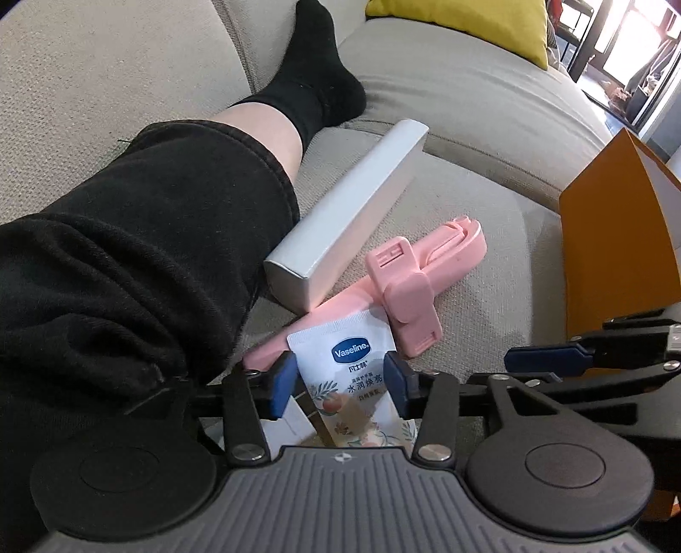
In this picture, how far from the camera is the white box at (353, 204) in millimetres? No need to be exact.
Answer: Approx. 169 mm.
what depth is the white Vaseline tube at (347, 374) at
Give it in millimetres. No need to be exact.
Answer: Approx. 155 mm.
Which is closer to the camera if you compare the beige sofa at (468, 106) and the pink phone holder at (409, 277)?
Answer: The pink phone holder.
